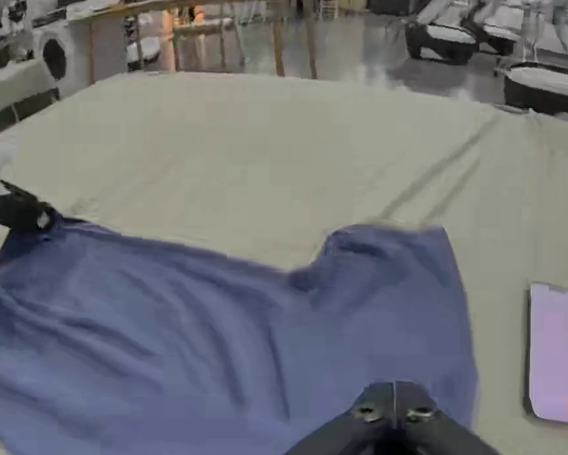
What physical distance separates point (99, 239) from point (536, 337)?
1.817 feet

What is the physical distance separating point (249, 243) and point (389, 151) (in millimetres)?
335

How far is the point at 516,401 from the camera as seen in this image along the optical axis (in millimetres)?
257

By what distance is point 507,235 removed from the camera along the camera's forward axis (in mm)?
432

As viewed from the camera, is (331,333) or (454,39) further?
(454,39)

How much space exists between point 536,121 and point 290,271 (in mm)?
815

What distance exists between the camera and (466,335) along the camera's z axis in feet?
1.037

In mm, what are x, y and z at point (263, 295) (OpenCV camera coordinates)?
(-22, 69, 385)

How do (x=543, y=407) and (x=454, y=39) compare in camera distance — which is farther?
(x=454, y=39)

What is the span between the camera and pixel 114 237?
1.635 ft

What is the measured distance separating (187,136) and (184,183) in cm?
21.7

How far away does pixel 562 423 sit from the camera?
0.742ft

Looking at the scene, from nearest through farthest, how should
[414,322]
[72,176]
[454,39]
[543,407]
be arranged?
1. [543,407]
2. [414,322]
3. [72,176]
4. [454,39]

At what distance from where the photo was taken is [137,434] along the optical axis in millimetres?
276

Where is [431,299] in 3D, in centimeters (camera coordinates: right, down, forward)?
(14.7, 7.4, 35.1)

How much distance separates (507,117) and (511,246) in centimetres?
57.5

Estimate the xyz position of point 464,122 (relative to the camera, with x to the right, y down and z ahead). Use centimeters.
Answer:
(41.0, -24.9, 77.4)

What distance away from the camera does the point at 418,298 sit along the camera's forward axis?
355 millimetres

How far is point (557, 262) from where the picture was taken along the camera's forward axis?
1.238ft

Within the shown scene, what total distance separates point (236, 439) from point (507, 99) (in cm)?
253.9

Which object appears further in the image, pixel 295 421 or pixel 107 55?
pixel 107 55

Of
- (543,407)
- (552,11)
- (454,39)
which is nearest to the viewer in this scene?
(543,407)

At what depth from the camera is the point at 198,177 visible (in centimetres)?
62.8
